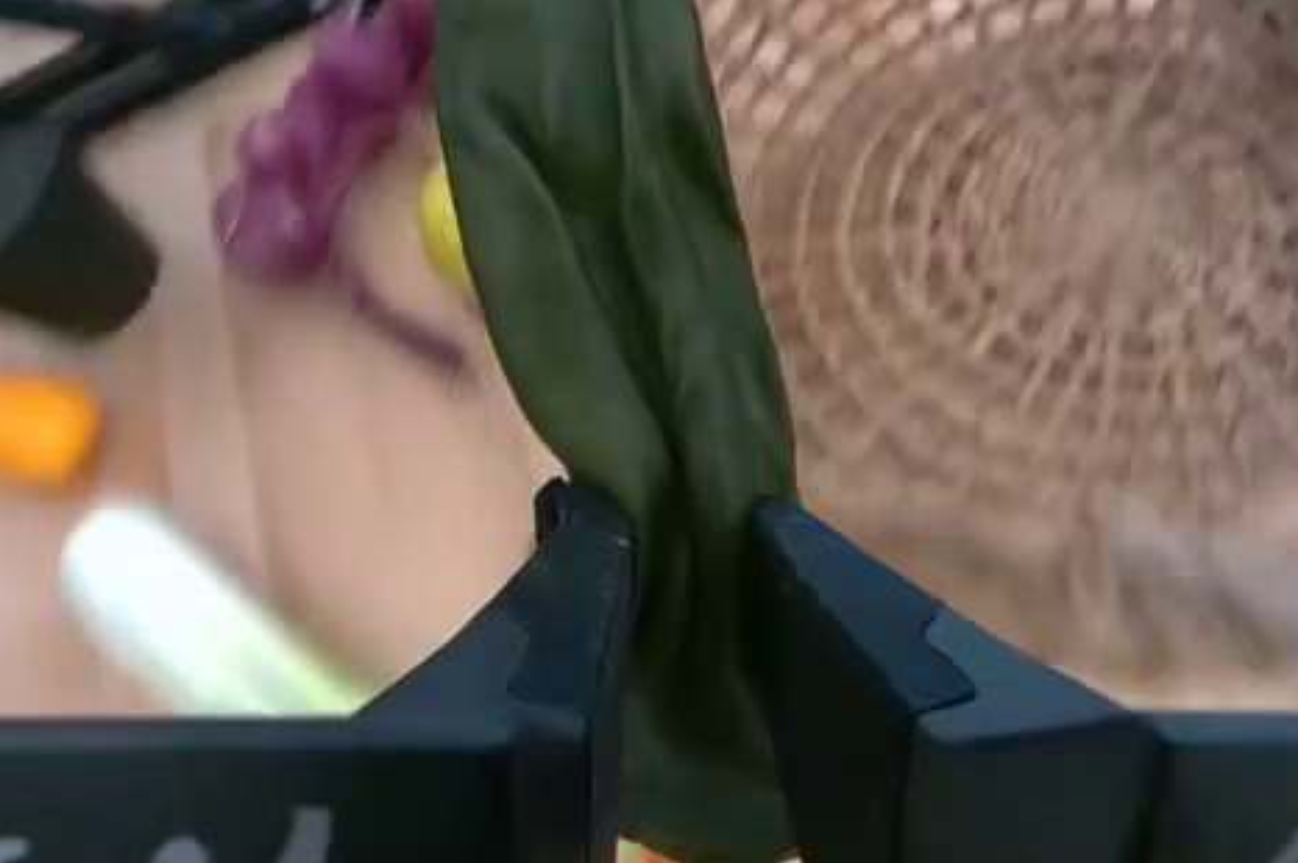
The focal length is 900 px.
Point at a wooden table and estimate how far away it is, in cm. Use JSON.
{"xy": [285, 466], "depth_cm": 45.3}
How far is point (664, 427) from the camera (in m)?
0.106
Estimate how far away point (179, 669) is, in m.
0.374
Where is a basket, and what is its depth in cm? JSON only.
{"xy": [1123, 254], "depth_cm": 38.4}
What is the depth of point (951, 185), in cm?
41.6
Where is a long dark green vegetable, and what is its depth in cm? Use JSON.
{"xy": [605, 282], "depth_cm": 11.0}
